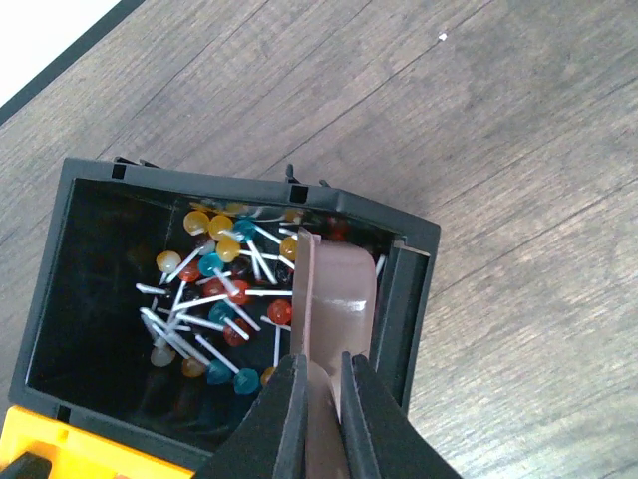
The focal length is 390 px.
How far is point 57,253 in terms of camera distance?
0.18 metres

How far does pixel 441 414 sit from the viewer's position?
20.4 cm

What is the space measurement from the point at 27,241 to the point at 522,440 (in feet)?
1.15

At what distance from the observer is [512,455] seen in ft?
0.63

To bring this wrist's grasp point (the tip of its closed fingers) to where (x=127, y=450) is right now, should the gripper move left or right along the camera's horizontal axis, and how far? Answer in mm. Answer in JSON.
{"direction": "left", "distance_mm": 81}

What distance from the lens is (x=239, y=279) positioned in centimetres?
23.2

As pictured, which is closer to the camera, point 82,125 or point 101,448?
point 101,448

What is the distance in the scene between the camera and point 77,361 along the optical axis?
7.84 inches

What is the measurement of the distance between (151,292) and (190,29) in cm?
18.7

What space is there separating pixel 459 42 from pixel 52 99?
0.30 meters

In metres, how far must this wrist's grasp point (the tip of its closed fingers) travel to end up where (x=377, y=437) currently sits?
0.04

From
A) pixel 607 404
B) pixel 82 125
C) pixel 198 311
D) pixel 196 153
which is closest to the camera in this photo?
pixel 607 404

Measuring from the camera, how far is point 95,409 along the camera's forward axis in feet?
0.56

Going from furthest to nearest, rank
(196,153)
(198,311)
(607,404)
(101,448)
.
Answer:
(196,153), (198,311), (607,404), (101,448)

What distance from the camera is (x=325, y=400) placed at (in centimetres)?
8.5

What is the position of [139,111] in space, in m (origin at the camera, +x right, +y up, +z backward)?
(-0.128, 0.092, -0.278)

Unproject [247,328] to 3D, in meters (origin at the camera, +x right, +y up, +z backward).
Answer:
(-0.041, -0.053, -0.230)

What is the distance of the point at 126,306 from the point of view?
0.732 feet

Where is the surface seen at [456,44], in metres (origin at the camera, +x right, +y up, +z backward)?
(0.081, 0.113, -0.224)

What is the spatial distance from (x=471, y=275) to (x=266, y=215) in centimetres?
11.3

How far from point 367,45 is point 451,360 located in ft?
0.63

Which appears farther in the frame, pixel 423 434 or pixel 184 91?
pixel 184 91

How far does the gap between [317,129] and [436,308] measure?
0.13 meters

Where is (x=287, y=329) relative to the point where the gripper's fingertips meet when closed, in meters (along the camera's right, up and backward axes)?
(-0.018, -0.017, -0.127)

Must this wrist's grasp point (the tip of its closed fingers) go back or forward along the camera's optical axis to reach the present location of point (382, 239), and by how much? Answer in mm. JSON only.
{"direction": "forward", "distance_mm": 82}

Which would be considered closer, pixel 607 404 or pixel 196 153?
pixel 607 404

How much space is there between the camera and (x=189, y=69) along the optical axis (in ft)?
0.89
